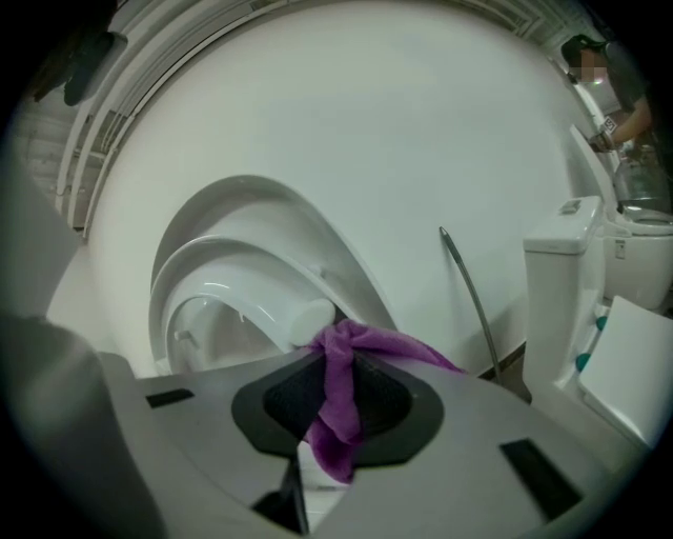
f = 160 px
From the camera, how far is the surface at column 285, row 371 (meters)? Approx. 0.069 meters
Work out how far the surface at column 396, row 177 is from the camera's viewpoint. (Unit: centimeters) Approx. 43.3 centimeters
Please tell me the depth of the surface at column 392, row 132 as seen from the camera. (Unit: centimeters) Approx. 40.9 centimeters
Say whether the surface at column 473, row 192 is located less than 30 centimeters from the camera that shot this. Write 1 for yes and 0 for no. 0
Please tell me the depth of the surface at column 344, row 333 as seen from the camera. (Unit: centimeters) Approx. 10.1 centimeters
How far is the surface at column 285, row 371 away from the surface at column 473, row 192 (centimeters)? Approx. 68.0 centimeters
